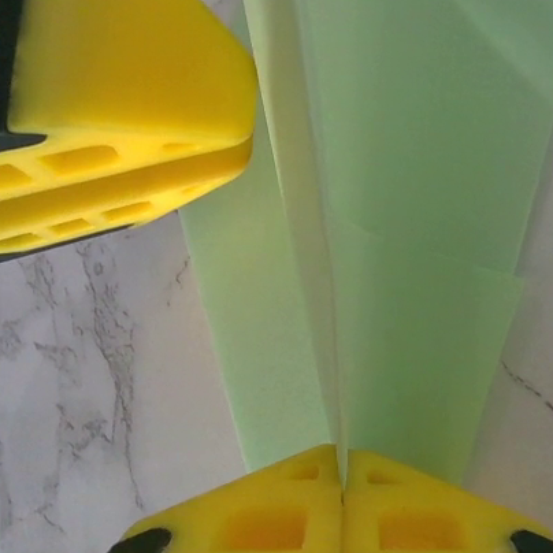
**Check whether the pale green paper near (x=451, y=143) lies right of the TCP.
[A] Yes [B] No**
[A] Yes

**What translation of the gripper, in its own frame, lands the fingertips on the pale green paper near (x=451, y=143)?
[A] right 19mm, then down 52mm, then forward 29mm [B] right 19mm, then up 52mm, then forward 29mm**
[B] right 19mm, then up 52mm, then forward 29mm

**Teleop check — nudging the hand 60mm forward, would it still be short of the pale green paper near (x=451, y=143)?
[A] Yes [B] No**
[B] No

